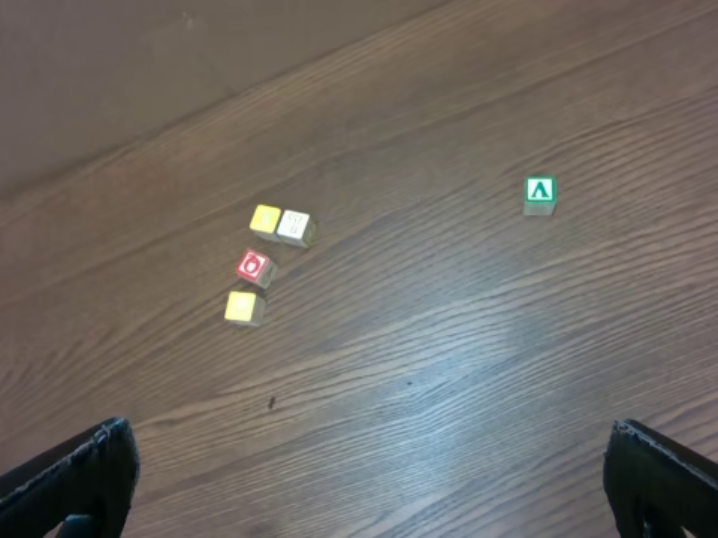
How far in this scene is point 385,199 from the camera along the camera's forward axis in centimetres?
55.0

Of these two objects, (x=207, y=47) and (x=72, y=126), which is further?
(x=72, y=126)

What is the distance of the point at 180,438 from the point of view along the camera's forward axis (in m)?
0.515

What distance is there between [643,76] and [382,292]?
14.75 inches

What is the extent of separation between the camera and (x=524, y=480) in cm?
42.9

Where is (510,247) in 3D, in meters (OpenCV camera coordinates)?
(0.157, -0.022, 0.499)

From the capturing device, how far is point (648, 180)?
0.488 m

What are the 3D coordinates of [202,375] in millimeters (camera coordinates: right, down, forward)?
(-170, 117, 533)

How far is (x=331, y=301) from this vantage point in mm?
526

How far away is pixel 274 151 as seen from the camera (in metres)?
0.608

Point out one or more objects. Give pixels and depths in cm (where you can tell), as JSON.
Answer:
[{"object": "cream block", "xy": [295, 226], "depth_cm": 53.2}, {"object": "yellow block", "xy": [267, 220], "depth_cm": 54.2}, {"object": "red ring", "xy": [255, 268]}]

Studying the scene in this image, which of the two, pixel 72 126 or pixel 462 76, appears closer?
pixel 462 76

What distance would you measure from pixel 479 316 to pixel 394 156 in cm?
21.2

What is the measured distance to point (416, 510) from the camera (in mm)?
442

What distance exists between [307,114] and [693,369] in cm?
50.0

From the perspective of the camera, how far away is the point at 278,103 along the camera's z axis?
0.631 meters

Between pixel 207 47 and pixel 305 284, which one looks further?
pixel 207 47
